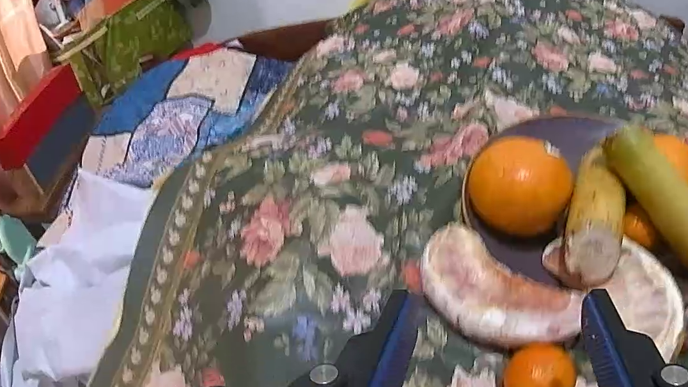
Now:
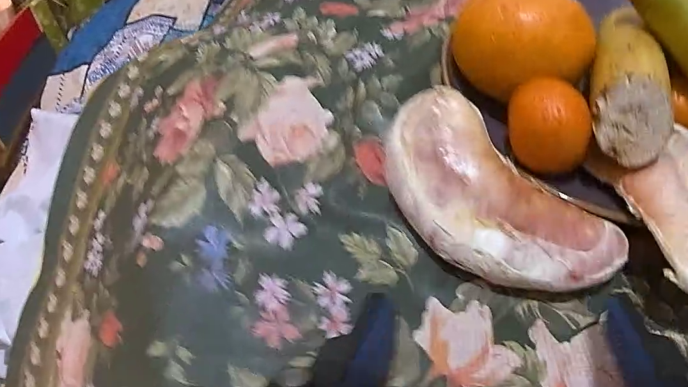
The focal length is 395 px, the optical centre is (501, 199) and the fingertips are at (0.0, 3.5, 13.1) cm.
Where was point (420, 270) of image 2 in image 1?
[449, 348]
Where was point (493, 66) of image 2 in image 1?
[497, 210]
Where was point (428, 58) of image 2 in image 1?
[451, 194]
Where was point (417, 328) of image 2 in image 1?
[447, 386]
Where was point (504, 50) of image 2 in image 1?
[503, 200]
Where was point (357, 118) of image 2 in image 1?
[402, 244]
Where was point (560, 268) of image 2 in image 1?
[542, 326]
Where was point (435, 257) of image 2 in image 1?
[458, 333]
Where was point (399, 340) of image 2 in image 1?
out of view
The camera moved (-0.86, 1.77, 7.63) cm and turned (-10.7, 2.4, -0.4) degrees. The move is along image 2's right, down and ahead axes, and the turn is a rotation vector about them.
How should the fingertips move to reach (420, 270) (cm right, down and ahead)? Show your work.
Match in image 1: (449, 348)
Lens distortion: too large to triangulate
Depth by eye ≈ 13.8 cm
Right of the camera = (x − centre x) × depth ÷ focal length = (420 − 501) × 13.8 ÷ 395 = -2.8 cm
Down from the camera = (y − centre y) × depth ÷ focal length = (270 − 199) × 13.8 ÷ 395 = 2.5 cm
Offset = (right, down, depth) − fingertips = (-2.8, 2.5, 13.8) − (0.0, 3.5, 13.1) = (-2.8, -1.0, 0.7) cm
Would the fingertips close on that exact spot? maybe
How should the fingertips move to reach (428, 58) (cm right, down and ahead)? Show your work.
Match in image 1: (451, 194)
Lens distortion: too large to triangulate
Depth by eye ≈ 19.0 cm
Right of the camera ≈ -3.8 cm
Down from the camera ≈ -7.2 cm
Offset = (right, down, depth) − fingertips = (-3.8, -7.2, 19.0) − (0.0, 3.5, 13.1) = (-3.8, -10.7, 5.9) cm
Would the fingertips close on that exact spot? no
